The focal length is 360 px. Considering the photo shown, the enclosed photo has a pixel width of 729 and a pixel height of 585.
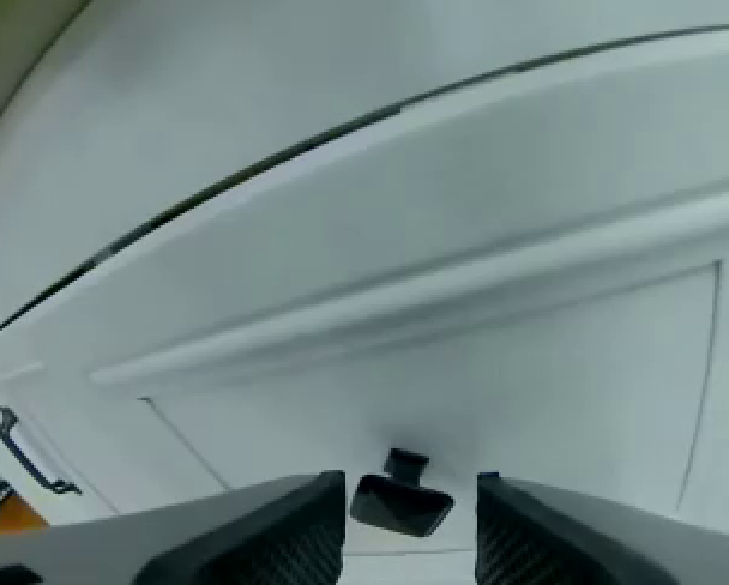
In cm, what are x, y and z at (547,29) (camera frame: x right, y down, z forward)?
(4.8, -7.3, 7.8)

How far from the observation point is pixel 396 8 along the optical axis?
8.6 cm

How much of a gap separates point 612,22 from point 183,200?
15.3cm

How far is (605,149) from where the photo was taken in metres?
0.090

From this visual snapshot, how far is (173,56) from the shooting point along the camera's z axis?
0.347ft

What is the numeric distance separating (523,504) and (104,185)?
19.1 centimetres

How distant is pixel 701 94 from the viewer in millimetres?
73

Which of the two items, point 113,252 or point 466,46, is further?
point 113,252

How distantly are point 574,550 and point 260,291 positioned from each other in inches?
5.11

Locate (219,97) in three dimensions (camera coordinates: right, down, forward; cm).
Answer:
(-4.9, -6.4, 10.9)

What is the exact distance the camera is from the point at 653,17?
0.068 meters

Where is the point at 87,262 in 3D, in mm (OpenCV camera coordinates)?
(-138, -15, 160)

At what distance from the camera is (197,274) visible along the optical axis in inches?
5.70

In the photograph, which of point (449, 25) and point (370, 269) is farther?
point (370, 269)

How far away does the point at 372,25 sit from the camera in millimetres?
90

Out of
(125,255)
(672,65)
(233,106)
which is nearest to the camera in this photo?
(672,65)

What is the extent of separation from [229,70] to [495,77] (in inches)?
3.26

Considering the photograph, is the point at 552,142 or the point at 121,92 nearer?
the point at 552,142

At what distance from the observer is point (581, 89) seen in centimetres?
8.5

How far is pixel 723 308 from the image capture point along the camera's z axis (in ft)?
0.322

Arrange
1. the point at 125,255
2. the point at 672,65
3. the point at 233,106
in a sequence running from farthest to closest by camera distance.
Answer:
the point at 125,255 → the point at 233,106 → the point at 672,65

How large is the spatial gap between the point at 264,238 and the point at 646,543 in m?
0.142

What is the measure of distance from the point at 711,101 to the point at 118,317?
259 mm
